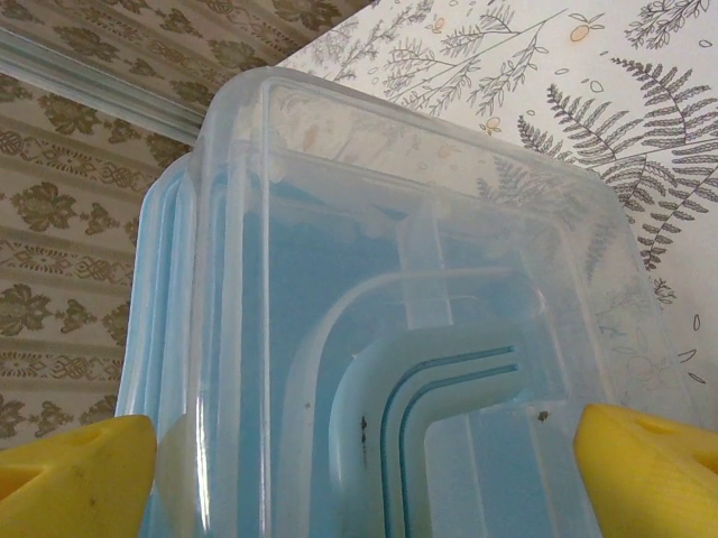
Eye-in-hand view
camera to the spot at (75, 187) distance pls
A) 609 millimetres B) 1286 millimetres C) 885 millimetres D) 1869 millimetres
A)

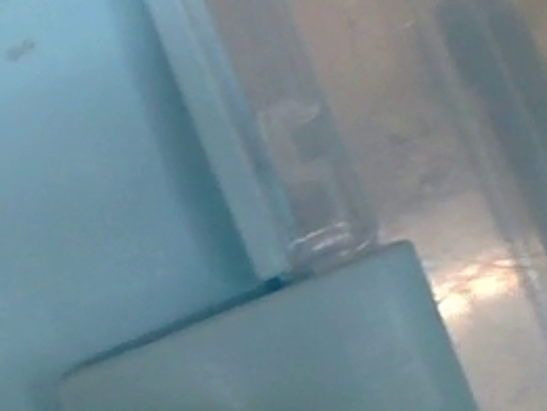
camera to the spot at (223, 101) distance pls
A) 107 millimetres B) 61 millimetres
A)

